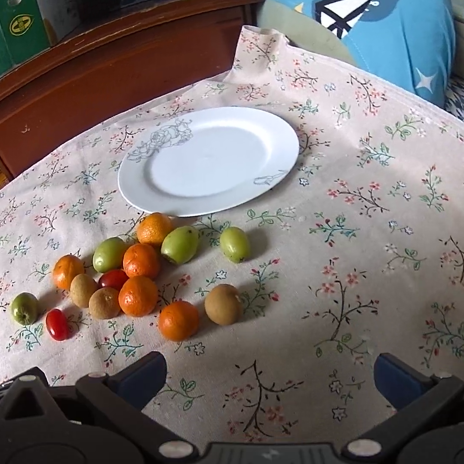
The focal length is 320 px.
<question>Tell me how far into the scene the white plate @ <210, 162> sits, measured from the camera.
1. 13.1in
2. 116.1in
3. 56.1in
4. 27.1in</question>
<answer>1</answer>
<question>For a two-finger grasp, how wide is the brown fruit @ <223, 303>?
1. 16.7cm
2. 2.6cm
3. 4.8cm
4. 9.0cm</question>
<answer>2</answer>
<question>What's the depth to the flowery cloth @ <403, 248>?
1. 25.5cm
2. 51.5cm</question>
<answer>1</answer>
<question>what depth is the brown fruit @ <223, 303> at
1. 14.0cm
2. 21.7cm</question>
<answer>2</answer>
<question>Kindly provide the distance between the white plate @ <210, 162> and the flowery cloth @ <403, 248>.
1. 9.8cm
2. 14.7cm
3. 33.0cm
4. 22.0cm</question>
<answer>4</answer>
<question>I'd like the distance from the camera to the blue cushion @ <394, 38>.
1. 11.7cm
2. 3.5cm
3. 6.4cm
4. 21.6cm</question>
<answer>4</answer>
